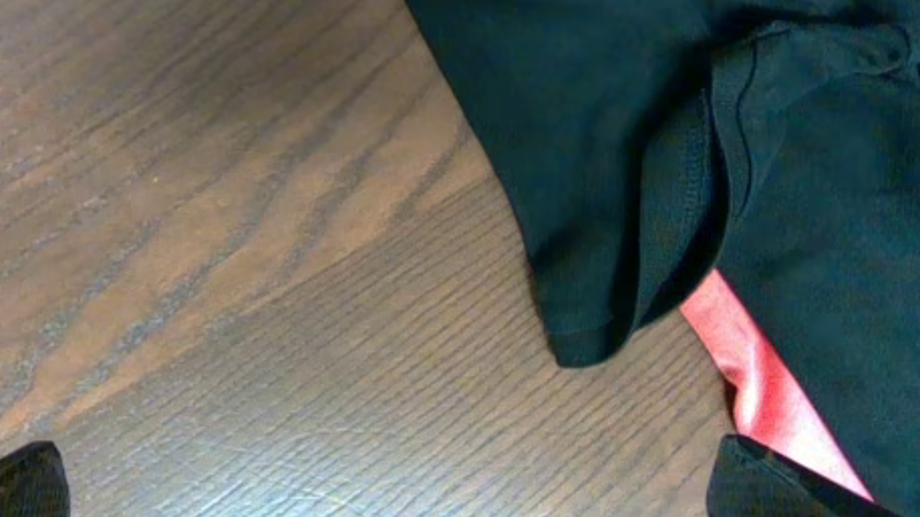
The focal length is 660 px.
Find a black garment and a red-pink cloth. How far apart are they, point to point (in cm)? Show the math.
Black garment: at (735, 63), depth ≈ 23.5 cm
Red-pink cloth: at (776, 417), depth ≈ 25.0 cm
Offset across the image ≈ 13.4 cm
Depth offset = 25.0 − 23.5 = 1.5 cm
Total distance = √(offset across the image² + depth offset²) = √(13.4² + 1.5²) = 13.5 cm
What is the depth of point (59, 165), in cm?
23.8
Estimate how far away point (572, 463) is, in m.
0.247
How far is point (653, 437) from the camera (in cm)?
25.1
